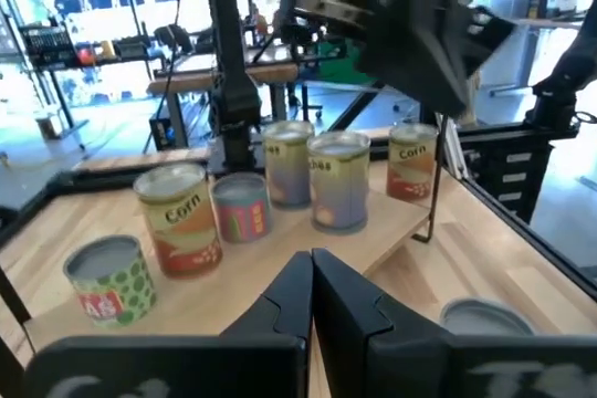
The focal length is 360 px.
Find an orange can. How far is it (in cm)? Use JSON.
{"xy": [169, 187], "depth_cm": 32.6}
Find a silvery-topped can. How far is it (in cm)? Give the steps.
Position in the image: (287, 134)
Endpoints: (288, 121), (288, 206)
Size in pixels = 206 - 121 = 85 px
Actual size ~ 10.6 cm
Depth = focal length * actual size / size in pixels = 360 * 10.6 / 85 = 44.9 cm
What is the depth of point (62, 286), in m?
0.440
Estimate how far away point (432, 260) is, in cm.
41.2
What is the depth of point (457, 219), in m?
0.477
